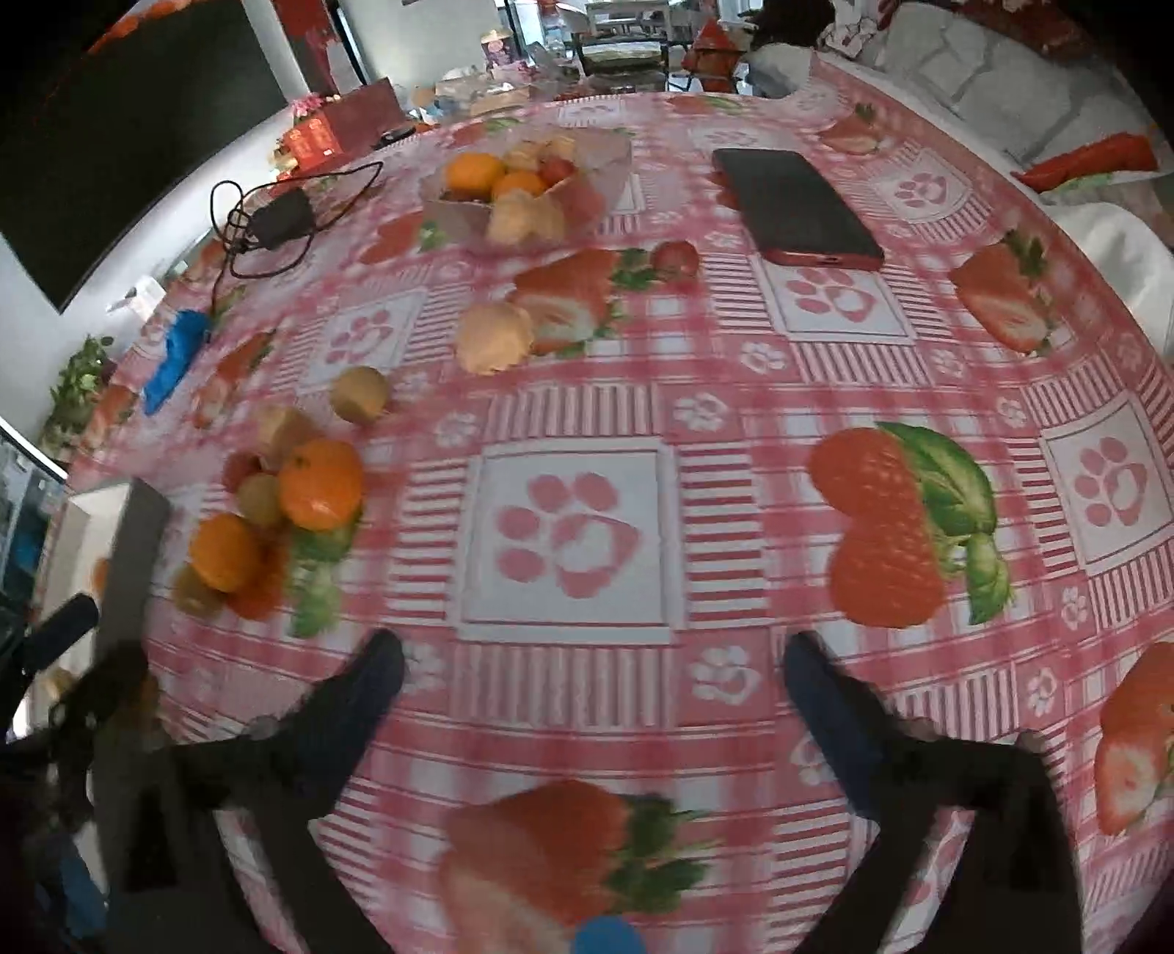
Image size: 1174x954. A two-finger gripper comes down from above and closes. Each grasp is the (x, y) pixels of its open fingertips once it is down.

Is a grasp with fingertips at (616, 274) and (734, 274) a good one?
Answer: Yes

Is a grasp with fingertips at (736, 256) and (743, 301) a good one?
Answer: No

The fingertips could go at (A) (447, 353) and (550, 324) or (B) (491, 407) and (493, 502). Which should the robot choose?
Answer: A

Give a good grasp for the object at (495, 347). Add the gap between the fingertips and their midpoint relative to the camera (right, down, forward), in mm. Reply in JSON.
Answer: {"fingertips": [[423, 366], [577, 338]], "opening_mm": 70, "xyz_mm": [-40, -64, 183]}

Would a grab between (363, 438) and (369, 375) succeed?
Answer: Yes

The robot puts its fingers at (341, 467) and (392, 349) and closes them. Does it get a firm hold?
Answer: No

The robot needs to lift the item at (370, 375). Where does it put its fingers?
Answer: [[326, 419], [412, 385]]

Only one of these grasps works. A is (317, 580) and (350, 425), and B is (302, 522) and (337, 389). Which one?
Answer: A

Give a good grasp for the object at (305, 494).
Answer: [[293, 556], [376, 437]]

